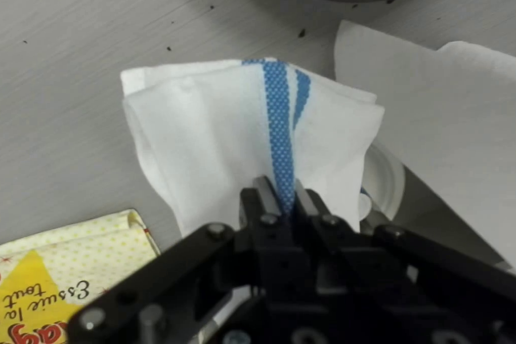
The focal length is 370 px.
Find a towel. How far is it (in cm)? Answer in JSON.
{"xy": [235, 120], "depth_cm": 16.1}
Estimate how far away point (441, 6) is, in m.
0.36
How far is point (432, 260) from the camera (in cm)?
10.8
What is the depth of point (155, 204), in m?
0.45
